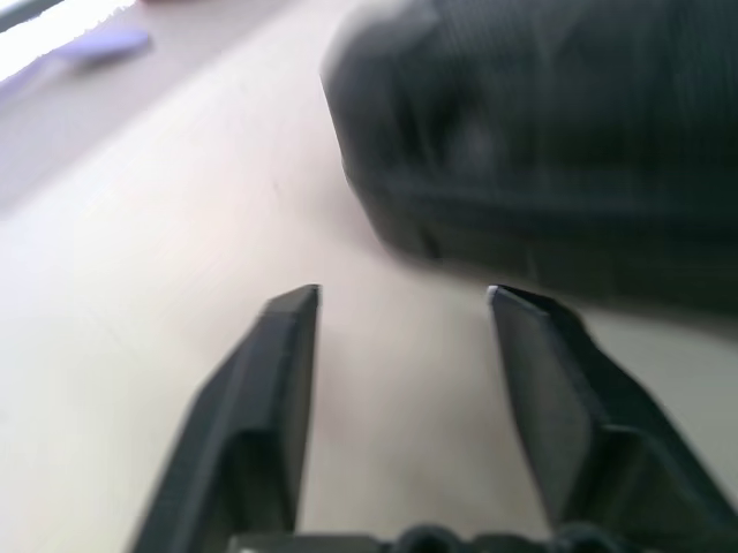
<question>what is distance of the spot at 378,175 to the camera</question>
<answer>Roughly 4.3 in</answer>
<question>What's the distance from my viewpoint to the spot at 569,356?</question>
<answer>Roughly 2.7 in</answer>
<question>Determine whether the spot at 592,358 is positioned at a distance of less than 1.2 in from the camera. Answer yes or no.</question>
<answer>No</answer>
